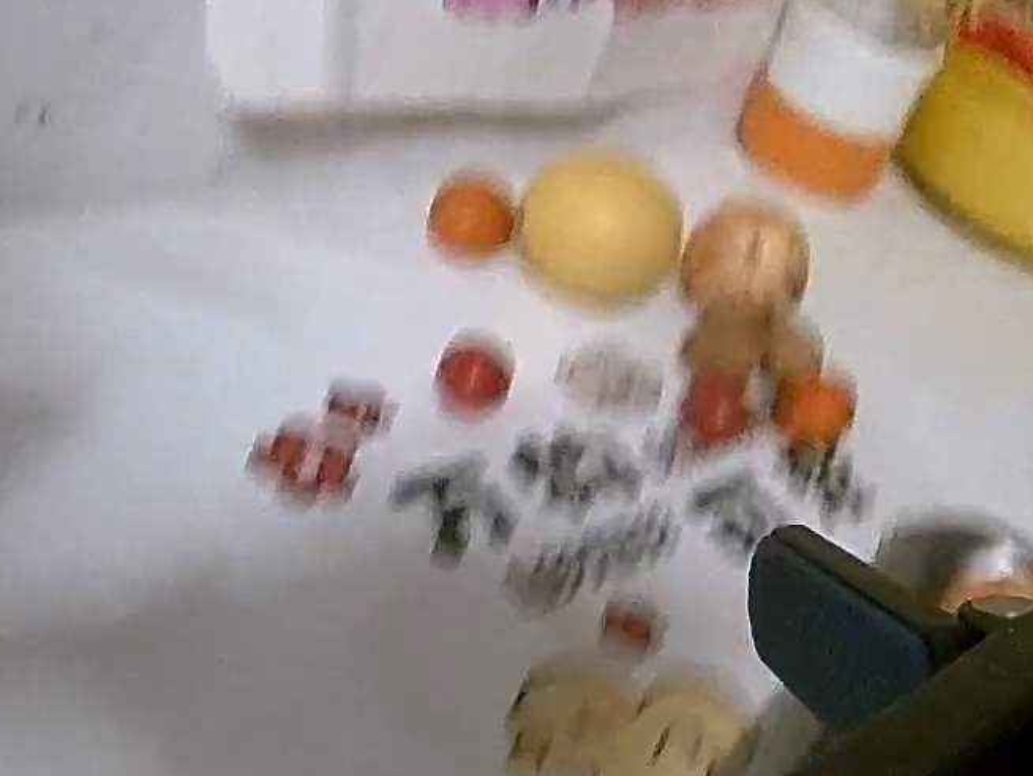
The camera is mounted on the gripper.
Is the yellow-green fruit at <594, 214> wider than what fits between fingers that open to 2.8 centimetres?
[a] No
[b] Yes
b
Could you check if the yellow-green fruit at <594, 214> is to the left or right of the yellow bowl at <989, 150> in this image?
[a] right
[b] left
b
